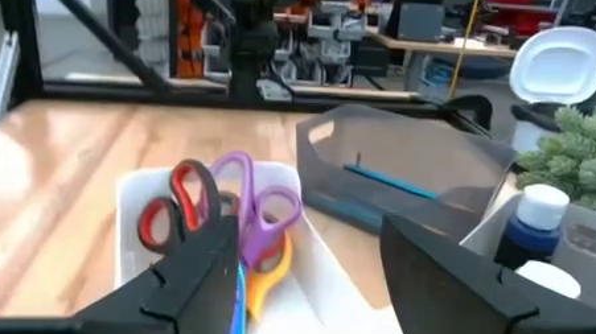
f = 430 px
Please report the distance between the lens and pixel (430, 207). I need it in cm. 46.8 centimetres
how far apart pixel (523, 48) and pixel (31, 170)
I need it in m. 2.130 metres
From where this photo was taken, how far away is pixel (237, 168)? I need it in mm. 340 millimetres
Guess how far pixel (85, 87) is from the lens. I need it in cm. 72.1 centimetres
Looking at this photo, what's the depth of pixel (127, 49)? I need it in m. 0.675 metres
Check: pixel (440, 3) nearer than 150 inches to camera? Yep
